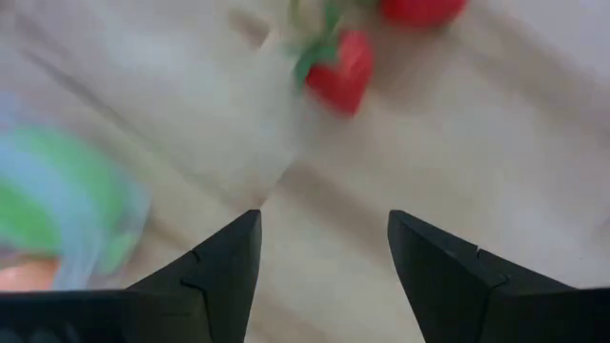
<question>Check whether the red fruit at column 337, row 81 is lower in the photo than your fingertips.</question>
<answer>no</answer>
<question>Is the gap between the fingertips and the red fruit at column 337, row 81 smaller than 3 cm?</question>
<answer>no</answer>
